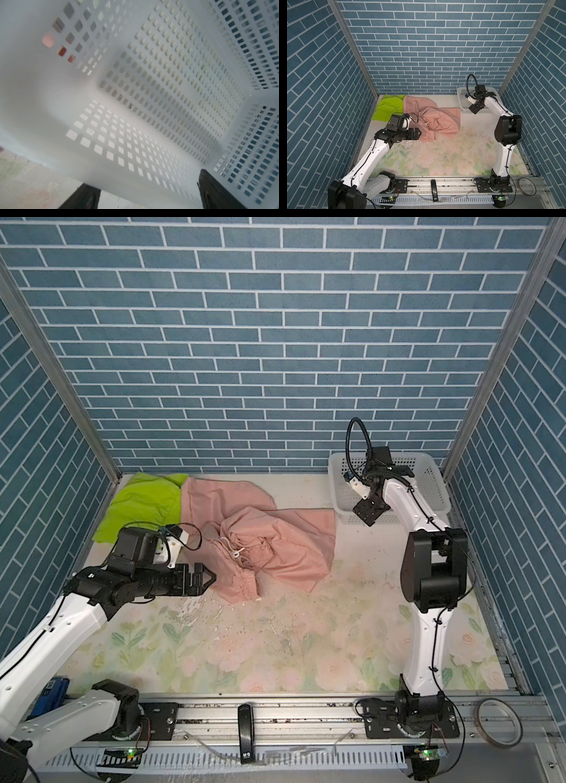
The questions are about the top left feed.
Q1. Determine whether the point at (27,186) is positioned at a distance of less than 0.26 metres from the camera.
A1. yep

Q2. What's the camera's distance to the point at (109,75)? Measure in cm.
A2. roughly 17.0 centimetres

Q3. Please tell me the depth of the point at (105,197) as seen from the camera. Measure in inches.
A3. roughly 7.7 inches

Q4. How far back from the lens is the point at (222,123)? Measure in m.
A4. roughly 0.244 metres

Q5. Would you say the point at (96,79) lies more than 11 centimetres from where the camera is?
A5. yep

